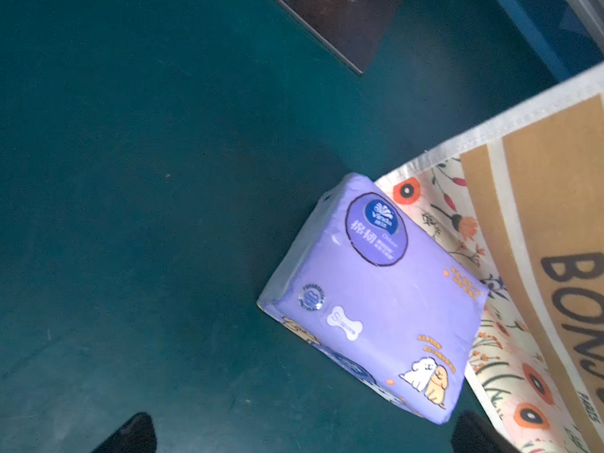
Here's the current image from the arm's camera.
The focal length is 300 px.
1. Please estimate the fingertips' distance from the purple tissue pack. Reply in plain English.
Straight-line range from the fingertips to the purple tissue pack: 91 mm.
